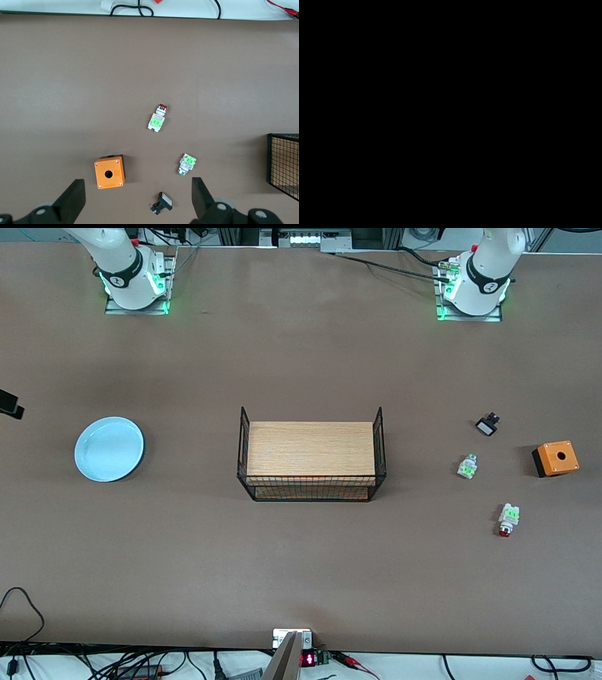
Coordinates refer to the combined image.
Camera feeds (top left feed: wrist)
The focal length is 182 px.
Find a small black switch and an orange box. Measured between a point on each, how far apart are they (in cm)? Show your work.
Small black switch: at (161, 204), depth: about 53.8 cm
Orange box: at (110, 172), depth: about 50.9 cm
Offset across the image: about 17.9 cm
Depth offset = 53.8 - 50.9 = 2.9 cm
Straight-line distance = sqrt(offset across the image^2 + depth offset^2) = sqrt(17.9^2 + 2.9^2) = 18.1 cm
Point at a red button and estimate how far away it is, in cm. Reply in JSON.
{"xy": [157, 118], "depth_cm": 53.7}
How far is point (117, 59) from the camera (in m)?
0.557
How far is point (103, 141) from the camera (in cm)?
56.1
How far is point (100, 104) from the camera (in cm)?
55.9
